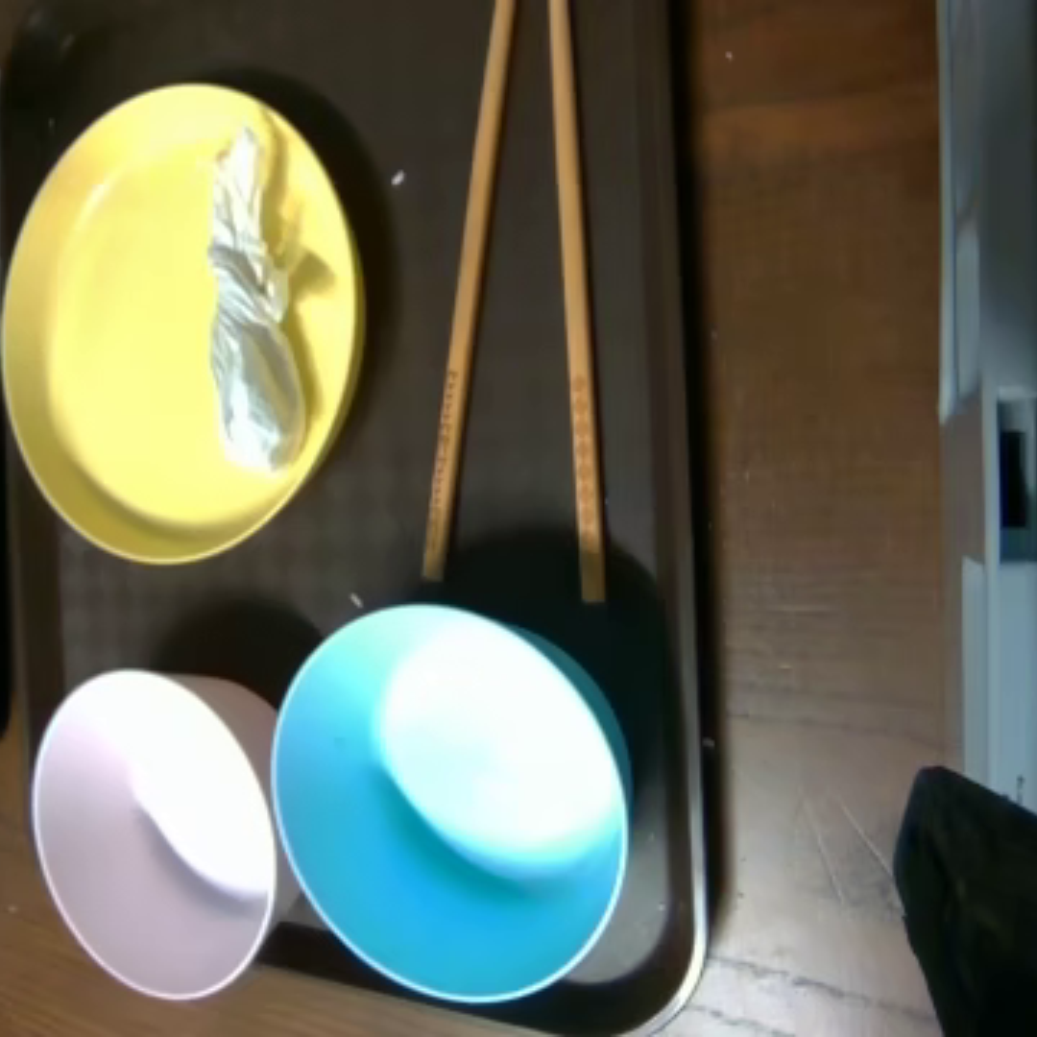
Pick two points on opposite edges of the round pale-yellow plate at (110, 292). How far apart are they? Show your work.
True span ~ 18.3 cm
Edges: (182, 87), (182, 560)
Span in pixels = 560 - 87 = 473 px
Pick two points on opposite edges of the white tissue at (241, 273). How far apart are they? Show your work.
True span ~ 12.2 cm
Edges: (224, 154), (270, 473)
Span in pixels = sqrt((270 - 224)**2 + (473 - 154)**2) = 322 px
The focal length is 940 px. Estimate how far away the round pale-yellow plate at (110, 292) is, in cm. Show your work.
Depth = focal length * true span / span in pixels = 940 * 18.3 / 473 = 36.4 cm
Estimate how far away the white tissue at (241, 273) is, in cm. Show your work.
Depth = focal length * true span / span in pixels = 940 * 12.2 / 322 = 35.6 cm
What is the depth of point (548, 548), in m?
0.31
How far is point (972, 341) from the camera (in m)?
0.17
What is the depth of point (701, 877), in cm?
28.2
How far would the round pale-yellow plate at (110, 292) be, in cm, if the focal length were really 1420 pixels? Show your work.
Depth = focal length * true span / span in pixels = 1420 * 18.3 / 473 = 54.9 cm
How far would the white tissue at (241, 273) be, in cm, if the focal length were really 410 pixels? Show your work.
Depth = focal length * true span / span in pixels = 410 * 12.2 / 322 = 15.5 cm
